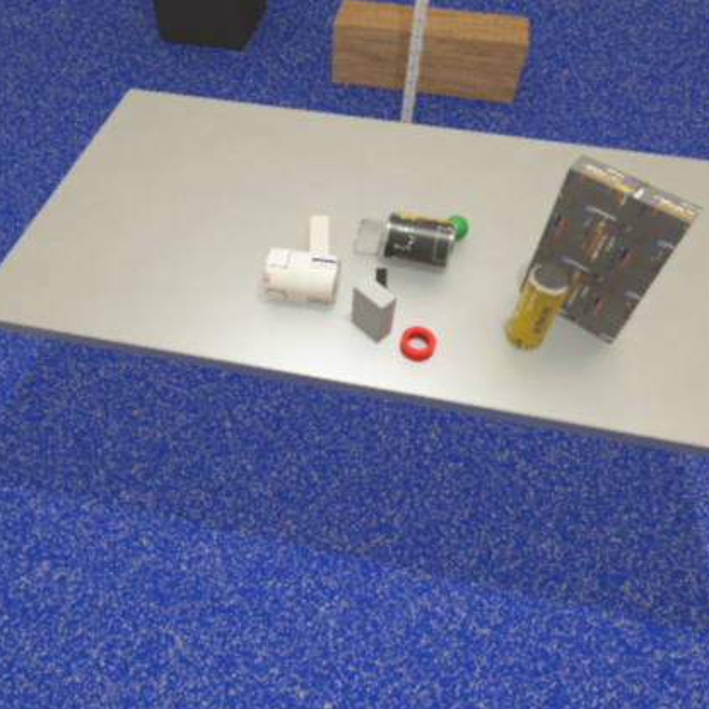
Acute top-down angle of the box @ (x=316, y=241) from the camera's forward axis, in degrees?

5

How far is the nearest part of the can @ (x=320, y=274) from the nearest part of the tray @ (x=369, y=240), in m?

0.068

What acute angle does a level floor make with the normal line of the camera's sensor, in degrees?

55

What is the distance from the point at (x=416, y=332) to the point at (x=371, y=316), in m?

0.075

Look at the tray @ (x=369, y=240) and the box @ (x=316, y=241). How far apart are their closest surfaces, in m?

0.041

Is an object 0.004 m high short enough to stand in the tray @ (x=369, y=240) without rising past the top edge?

yes

